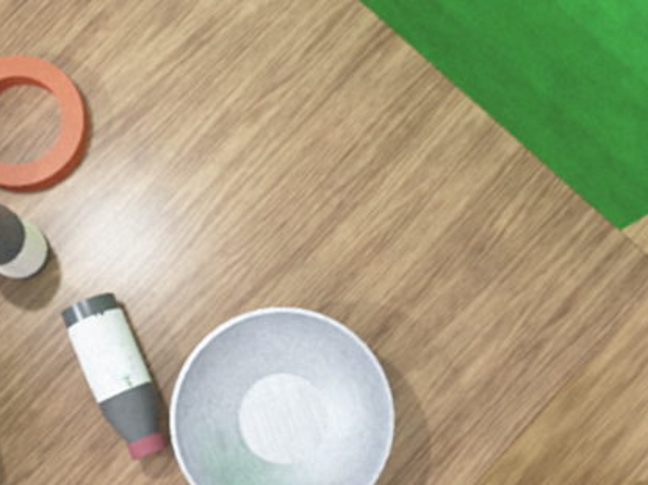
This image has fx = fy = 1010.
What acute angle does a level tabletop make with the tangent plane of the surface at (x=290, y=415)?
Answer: 0 deg
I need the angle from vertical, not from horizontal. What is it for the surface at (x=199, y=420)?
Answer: 46 deg
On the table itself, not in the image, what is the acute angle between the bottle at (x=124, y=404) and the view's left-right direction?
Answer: 66 deg
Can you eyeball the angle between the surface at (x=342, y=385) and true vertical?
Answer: 54 deg
